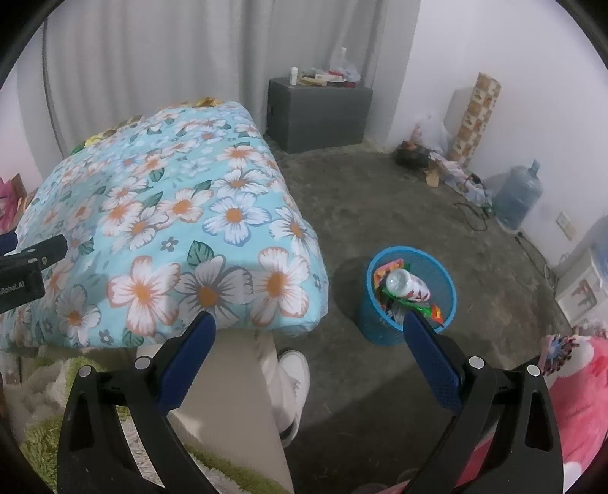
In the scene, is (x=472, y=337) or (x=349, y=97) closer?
(x=472, y=337)

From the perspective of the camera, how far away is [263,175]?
289mm

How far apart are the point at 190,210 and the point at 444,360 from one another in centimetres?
26.0

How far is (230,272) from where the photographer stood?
0.631ft

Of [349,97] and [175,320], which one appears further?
[349,97]

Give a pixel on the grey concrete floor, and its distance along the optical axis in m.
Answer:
(380, 198), 1.017 m

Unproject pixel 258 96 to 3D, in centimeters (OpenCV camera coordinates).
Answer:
(-27.1, -86.0, 105.8)

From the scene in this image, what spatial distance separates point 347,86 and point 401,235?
0.918m

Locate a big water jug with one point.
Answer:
[517,196]

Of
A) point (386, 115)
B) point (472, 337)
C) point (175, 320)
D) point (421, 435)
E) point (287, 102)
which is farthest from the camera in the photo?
point (386, 115)

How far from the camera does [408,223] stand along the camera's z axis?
3.049 feet

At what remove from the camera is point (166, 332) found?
0.156m

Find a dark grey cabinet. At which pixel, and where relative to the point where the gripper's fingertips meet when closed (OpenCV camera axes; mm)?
(319, 114), offset (59, -773, 958)

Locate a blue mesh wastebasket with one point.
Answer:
(412, 295)

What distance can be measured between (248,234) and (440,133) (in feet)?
5.297

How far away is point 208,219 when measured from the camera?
0.227 metres

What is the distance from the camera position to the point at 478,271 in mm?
803

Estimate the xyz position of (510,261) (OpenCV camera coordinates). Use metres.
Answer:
(1.026, 0.041, 0.864)

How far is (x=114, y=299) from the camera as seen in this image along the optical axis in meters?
0.160

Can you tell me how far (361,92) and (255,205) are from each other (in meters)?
1.268

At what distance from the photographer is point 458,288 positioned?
0.743 metres
